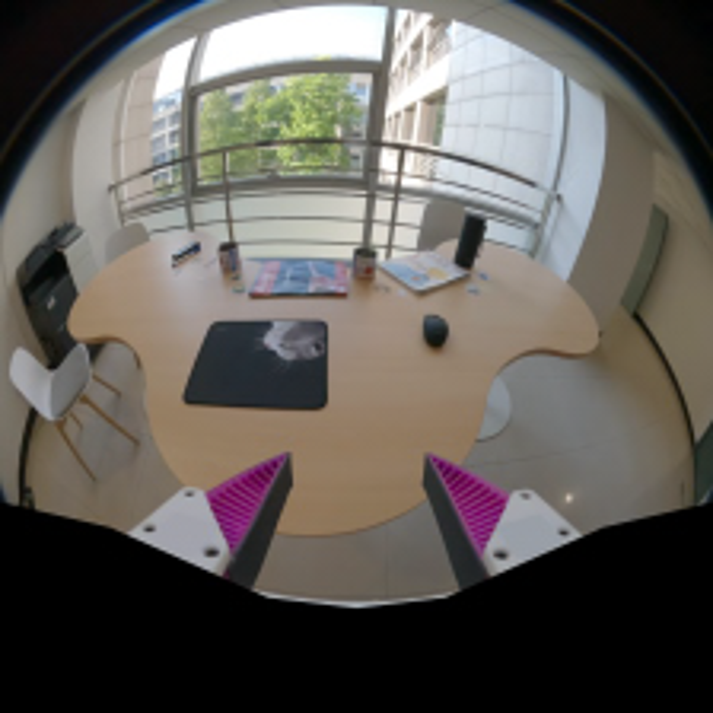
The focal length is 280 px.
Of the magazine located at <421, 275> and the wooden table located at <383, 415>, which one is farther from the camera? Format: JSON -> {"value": "magazine"}
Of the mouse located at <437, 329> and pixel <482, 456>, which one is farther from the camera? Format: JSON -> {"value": "pixel <482, 456>"}
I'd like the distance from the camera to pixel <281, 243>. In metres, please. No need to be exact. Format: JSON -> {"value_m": 2.12}
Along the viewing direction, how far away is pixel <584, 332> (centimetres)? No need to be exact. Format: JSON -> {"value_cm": 77}
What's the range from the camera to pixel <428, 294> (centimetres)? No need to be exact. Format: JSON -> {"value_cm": 80}
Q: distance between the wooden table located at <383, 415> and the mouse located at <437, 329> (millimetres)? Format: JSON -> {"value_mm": 255}
